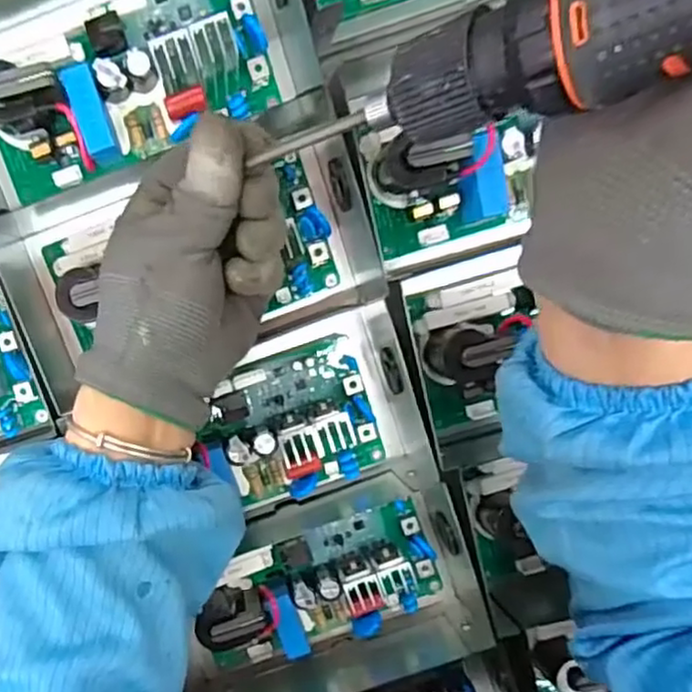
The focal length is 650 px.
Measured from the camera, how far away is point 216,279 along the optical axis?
0.969ft

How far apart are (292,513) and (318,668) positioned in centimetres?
11.2

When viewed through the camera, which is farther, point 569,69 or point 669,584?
point 669,584

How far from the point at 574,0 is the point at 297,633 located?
1.071ft

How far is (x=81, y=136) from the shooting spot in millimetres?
346

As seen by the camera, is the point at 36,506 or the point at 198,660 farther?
the point at 198,660

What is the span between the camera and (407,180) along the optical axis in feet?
1.22

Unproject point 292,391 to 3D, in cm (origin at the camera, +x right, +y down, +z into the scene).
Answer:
(-3.5, 3.1, 39.5)

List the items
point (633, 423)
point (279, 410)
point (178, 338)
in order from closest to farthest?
point (633, 423)
point (178, 338)
point (279, 410)

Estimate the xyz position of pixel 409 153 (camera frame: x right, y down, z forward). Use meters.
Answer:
(0.027, -0.093, 0.364)

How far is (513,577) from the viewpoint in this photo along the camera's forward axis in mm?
425

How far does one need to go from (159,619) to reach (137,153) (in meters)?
0.26

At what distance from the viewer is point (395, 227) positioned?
1.330 ft

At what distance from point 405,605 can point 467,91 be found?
0.31 m

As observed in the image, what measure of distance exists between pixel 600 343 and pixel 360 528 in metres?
0.21

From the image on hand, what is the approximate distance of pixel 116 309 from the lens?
28.0 centimetres

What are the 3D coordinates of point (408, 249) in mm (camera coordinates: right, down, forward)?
(31, -51, 407)

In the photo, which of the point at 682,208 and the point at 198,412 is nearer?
the point at 682,208

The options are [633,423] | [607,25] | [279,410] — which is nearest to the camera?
[607,25]

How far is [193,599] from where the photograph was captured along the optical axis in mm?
324

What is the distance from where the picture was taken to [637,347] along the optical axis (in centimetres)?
24.1

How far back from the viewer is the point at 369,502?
16.07 inches

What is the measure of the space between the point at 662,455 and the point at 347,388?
0.616 ft
